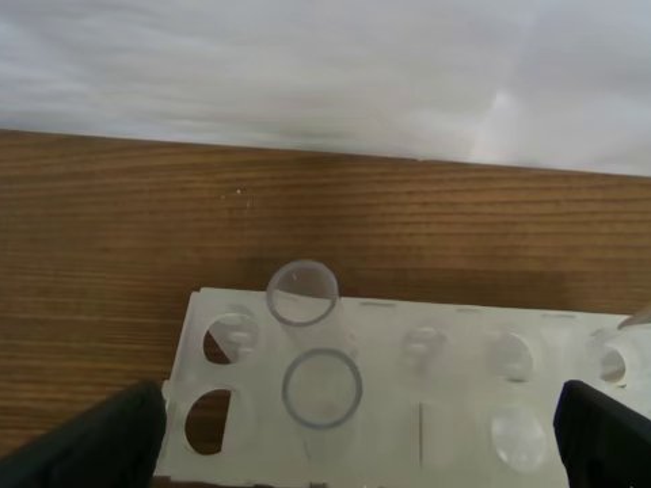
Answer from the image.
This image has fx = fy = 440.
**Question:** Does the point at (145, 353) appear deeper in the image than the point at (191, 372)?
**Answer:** Yes.

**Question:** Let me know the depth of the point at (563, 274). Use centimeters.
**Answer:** About 25.1 centimeters.

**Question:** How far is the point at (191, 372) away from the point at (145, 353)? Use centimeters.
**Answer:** About 10.4 centimeters.

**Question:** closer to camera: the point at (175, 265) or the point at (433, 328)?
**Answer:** The point at (433, 328).

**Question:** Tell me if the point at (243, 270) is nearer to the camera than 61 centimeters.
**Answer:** Yes.

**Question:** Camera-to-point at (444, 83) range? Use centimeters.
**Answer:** About 24.3 centimeters.

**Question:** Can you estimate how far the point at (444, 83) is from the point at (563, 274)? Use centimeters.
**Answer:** About 13.2 centimeters.

